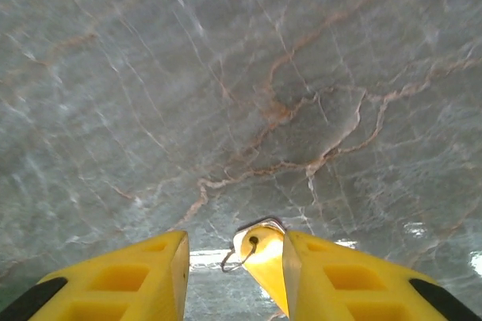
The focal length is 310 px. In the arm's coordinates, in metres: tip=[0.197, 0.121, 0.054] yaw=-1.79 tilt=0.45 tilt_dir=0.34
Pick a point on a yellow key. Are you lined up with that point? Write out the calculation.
Yellow key: at (265, 257)
Going straight down, the gripper lands at: (260, 201)
Offset right in the picture ≈ 0.003 m
Offset up in the picture ≈ -0.023 m
Picture right, in the arm's axes = (cos(yaw), sin(yaw)) = (cos(-1.79), sin(-1.79)) = (-0.217, -0.976)
Picture up, in the arm's axes = (-sin(yaw), cos(yaw)) = (0.976, -0.217)
Move = offset right × picture right + offset up × picture up = 0.003 × (-0.217, -0.976) + (-0.023) × (0.976, -0.217) = (-0.023, 0.002) m
Target = tip + move = (0.197, 0.121) + (-0.023, 0.002) = (0.174, 0.123) m
Distance to move = √((-0.023)² + 0.002²) = 0.023 m
Lined up (within 0.02 m)? 0.023 ≥ 0.02, so no
